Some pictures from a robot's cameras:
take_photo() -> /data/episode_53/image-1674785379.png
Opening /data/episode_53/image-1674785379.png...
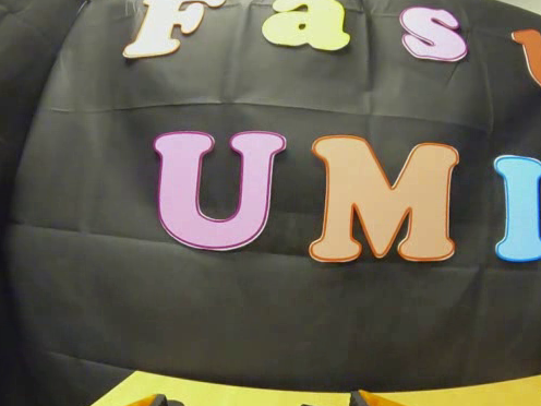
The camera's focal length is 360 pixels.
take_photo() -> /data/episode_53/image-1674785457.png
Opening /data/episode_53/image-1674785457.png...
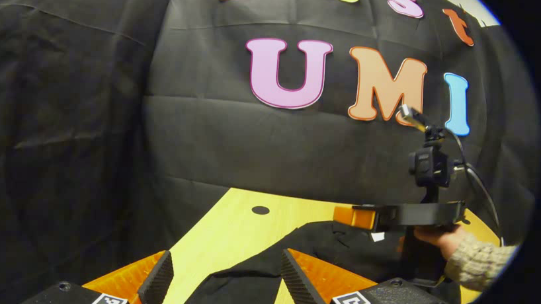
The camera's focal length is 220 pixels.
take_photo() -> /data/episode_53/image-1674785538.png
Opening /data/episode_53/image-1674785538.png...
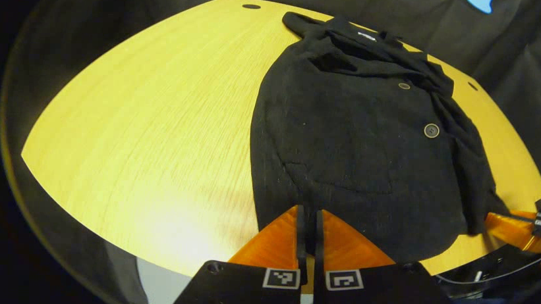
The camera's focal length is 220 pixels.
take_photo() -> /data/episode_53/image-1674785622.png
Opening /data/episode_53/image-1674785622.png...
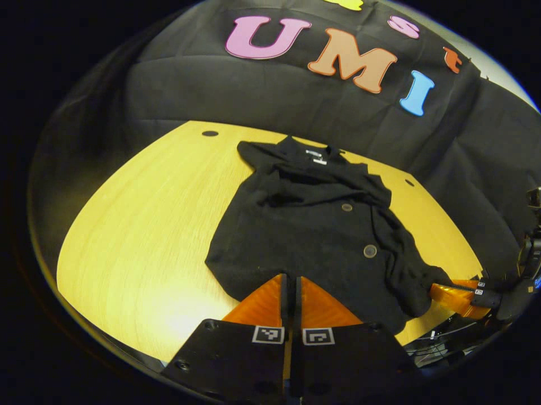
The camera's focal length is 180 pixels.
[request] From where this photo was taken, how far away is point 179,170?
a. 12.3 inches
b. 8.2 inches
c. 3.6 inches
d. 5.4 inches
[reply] a.
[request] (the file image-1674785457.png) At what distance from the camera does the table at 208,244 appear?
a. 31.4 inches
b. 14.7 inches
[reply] b.
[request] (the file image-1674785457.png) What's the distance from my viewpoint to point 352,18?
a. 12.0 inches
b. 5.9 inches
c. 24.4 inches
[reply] c.
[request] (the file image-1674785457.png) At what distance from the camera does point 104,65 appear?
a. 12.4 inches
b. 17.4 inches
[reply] b.
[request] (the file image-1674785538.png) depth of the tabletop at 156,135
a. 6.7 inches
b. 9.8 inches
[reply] a.
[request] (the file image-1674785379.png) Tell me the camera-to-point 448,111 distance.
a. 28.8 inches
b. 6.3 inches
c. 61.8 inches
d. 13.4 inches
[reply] a.
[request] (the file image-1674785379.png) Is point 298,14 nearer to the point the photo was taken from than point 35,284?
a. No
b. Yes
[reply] a.
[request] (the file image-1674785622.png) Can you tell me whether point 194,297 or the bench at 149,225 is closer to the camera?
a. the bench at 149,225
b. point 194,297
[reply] b.
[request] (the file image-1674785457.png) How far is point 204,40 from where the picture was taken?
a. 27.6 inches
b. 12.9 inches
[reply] a.
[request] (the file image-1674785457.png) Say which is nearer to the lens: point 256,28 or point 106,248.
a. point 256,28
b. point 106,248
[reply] b.
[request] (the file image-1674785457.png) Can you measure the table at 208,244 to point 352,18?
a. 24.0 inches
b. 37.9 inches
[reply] b.
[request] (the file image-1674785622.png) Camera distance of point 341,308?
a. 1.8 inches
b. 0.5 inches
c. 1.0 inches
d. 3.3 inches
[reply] d.
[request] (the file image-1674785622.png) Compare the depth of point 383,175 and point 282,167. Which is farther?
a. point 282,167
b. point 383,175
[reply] b.
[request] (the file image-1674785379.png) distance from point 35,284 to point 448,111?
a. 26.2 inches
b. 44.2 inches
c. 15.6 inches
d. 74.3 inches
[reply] b.
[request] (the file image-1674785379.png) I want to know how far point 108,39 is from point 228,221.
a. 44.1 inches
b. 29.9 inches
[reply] b.
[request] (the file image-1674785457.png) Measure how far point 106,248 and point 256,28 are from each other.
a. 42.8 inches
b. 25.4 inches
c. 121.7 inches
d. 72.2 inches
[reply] a.
